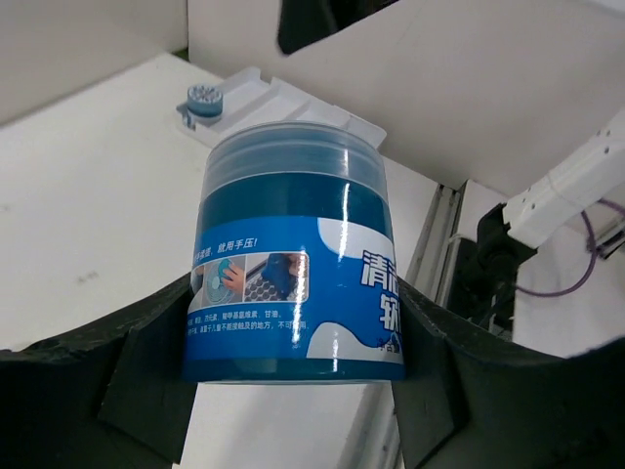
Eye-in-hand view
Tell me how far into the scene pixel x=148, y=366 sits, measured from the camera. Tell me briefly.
Looking through the camera, pixel x=148, y=366 is about 3.6 in away.
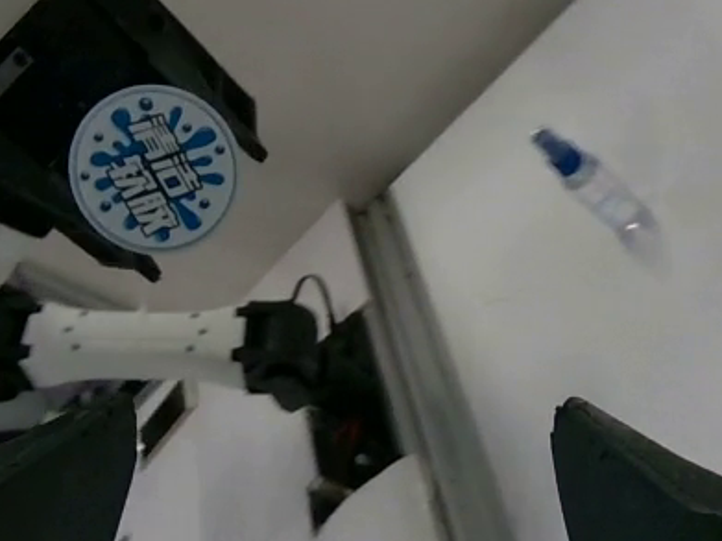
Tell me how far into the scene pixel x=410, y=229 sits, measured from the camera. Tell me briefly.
Looking through the camera, pixel x=410, y=229 is about 31.6 in away.
